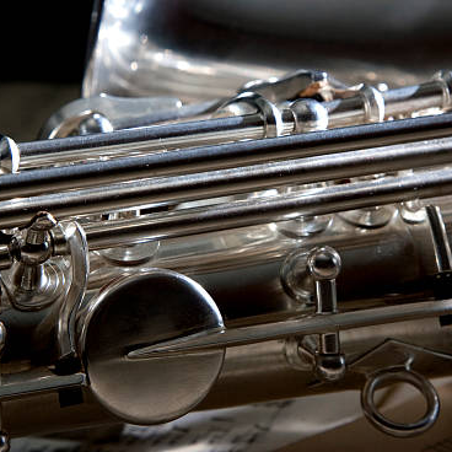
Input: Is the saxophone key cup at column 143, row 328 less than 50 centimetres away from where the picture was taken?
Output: Yes
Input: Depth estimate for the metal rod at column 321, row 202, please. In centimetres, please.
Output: 35.1
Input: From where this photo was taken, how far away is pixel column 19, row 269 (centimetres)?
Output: 33.4
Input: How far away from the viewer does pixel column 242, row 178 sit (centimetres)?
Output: 34.4
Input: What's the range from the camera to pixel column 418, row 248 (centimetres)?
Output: 36.5
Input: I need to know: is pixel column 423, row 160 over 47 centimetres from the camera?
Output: No
